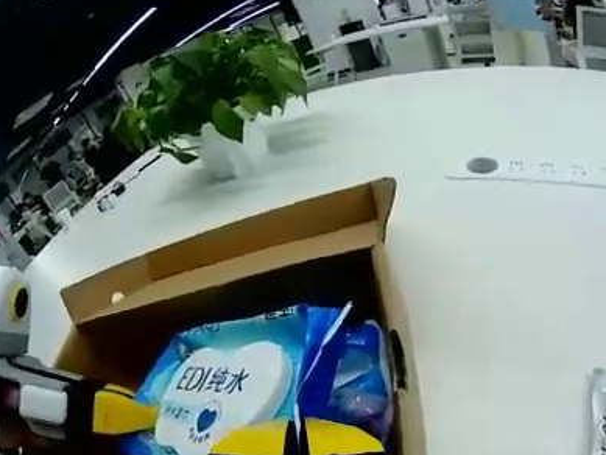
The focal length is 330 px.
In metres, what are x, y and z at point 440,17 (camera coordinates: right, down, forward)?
(1.256, -2.007, 2.420)

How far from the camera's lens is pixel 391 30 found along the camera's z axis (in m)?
2.48

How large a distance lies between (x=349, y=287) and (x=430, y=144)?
33.8cm

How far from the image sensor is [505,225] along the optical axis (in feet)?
0.89

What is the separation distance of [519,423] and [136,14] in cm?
594.5

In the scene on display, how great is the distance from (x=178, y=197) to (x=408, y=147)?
1.627 ft

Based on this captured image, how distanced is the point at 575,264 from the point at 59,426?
1.308ft

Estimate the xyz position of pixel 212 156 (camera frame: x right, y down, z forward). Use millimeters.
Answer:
(-170, -139, 604)

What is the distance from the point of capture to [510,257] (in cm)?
24.0

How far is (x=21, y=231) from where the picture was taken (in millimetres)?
3784

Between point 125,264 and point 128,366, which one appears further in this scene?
point 125,264

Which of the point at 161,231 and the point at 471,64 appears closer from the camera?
the point at 161,231

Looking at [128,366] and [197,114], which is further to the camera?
[197,114]

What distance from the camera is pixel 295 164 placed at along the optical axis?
1.855ft

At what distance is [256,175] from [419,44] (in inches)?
103.64

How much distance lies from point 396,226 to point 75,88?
21.303ft

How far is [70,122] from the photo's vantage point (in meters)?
4.64

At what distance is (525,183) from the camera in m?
0.31

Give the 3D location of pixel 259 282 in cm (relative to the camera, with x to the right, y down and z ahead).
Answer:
(-2.8, 3.5, 20.6)

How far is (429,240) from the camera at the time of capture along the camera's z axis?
0.30m

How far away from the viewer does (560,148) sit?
330 millimetres

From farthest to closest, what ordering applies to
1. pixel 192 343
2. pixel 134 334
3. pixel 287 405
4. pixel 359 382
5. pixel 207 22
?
1. pixel 207 22
2. pixel 134 334
3. pixel 192 343
4. pixel 359 382
5. pixel 287 405

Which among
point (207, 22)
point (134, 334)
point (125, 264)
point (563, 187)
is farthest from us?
point (207, 22)
